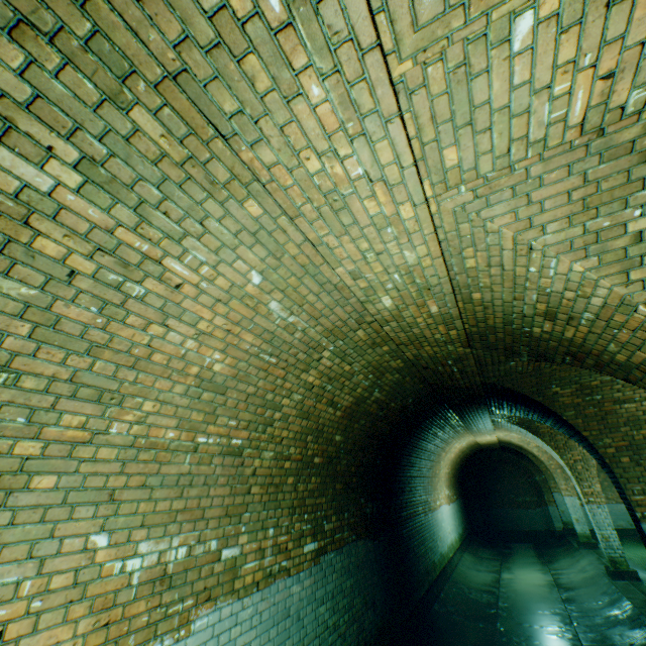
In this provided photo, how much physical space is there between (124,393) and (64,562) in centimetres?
107

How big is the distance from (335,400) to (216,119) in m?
3.81

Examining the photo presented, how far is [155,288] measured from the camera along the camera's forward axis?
7.09 feet

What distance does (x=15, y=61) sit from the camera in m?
1.26

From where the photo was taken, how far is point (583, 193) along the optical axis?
2.08 m

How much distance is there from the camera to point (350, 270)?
2.62 metres

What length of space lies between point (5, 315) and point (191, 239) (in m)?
1.03

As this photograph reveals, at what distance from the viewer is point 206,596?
2877mm

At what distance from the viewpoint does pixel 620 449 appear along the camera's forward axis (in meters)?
6.12

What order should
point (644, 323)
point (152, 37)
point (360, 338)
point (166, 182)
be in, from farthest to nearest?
1. point (360, 338)
2. point (644, 323)
3. point (166, 182)
4. point (152, 37)

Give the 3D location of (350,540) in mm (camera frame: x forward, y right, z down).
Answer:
(5504, 473, 3707)

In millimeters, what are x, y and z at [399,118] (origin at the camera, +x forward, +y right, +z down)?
(1569, 370, -993)

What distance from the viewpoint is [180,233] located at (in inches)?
79.7

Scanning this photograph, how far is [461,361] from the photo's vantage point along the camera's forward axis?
481 centimetres

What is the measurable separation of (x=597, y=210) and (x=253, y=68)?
228cm

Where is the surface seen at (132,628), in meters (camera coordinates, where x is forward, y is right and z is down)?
(2.31, -1.36, 2.18)

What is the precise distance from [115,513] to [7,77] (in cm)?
259

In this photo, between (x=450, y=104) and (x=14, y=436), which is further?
(x=14, y=436)

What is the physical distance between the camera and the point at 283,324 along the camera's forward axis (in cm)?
308

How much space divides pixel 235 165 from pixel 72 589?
2823 millimetres

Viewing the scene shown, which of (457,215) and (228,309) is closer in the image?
(457,215)

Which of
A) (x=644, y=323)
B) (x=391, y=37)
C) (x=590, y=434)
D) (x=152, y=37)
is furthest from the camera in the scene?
(x=590, y=434)

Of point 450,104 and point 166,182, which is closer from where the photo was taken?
point 450,104
